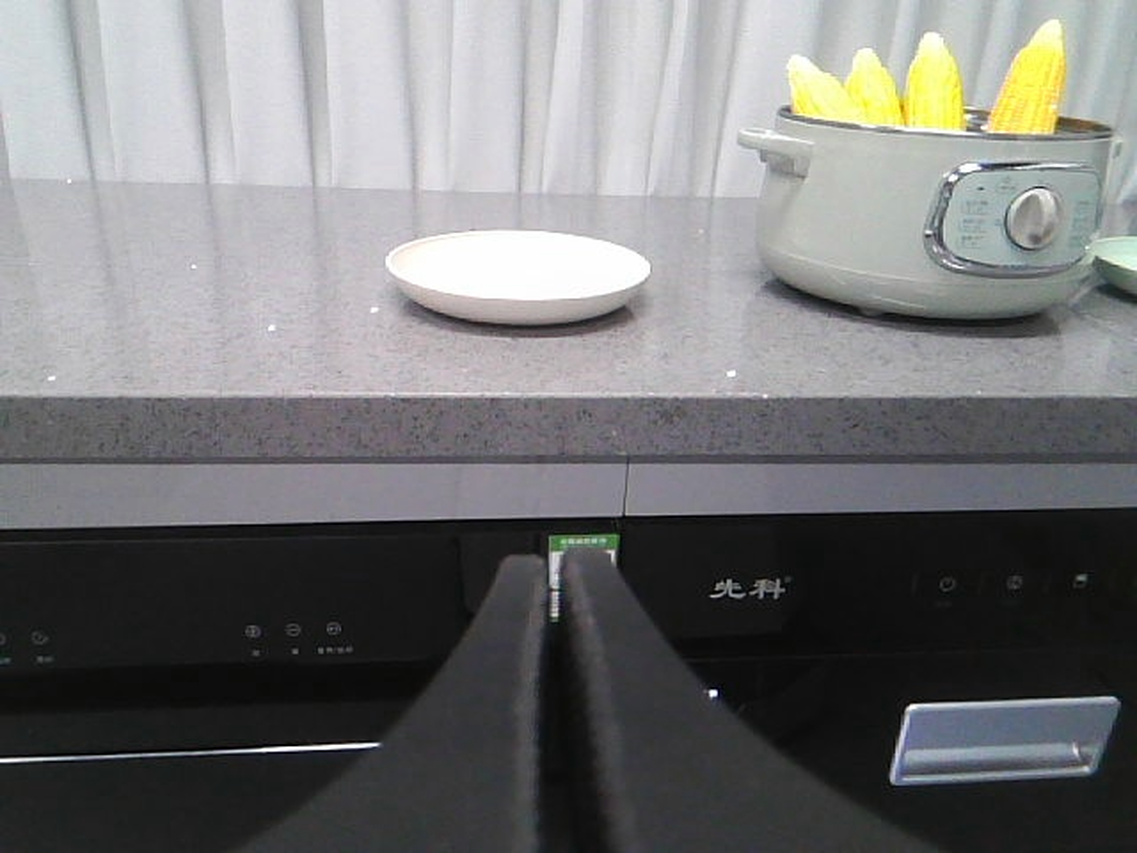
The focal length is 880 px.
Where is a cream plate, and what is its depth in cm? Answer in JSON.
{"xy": [487, 276], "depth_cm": 70.6}
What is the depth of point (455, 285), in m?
0.682
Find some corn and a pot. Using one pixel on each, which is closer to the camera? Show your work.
Corn: pixel (1036, 79), depth ≈ 69.0 cm
Pot: pixel (898, 221), depth ≈ 60.3 cm
Depths: 60.3 < 69.0
Answer: pot
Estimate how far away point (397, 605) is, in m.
0.562
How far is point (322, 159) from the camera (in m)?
1.080
